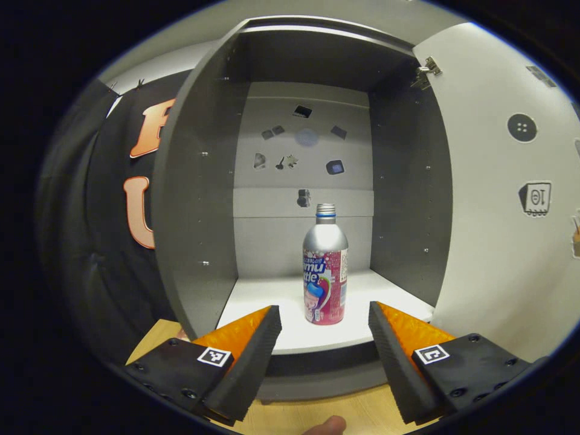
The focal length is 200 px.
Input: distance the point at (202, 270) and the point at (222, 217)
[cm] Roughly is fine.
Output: Straight line: 14 cm.
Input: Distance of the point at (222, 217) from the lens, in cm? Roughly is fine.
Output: 36 cm from the camera.
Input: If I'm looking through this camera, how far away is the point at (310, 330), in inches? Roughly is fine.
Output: 9 in.
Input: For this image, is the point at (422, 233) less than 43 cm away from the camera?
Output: Yes
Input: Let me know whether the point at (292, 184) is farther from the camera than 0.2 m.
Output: Yes
